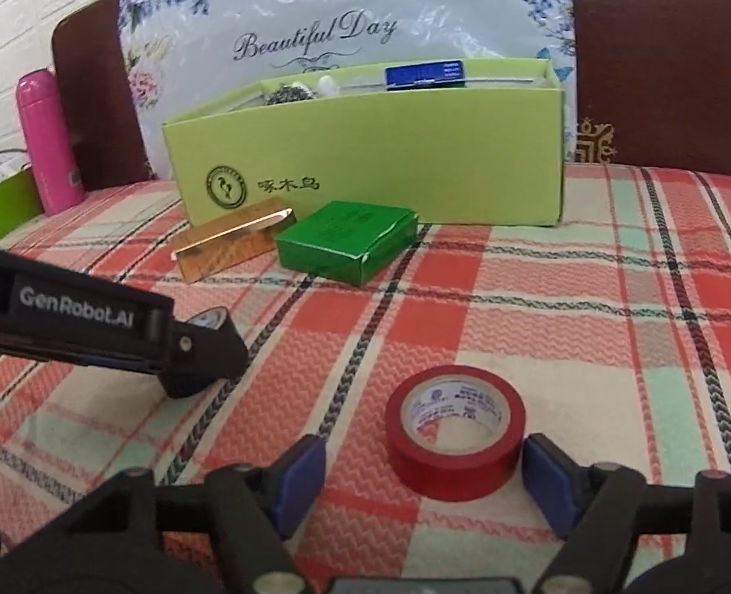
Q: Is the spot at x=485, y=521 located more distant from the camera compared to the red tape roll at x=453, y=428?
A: No
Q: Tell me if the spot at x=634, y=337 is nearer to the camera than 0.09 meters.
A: No
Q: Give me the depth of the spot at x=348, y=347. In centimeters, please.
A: Roughly 21.6 centimeters
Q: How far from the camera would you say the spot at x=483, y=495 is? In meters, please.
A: Roughly 0.141 meters
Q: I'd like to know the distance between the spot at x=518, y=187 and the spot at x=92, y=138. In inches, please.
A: Roughly 22.4 inches
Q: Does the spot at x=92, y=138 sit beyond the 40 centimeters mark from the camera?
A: Yes
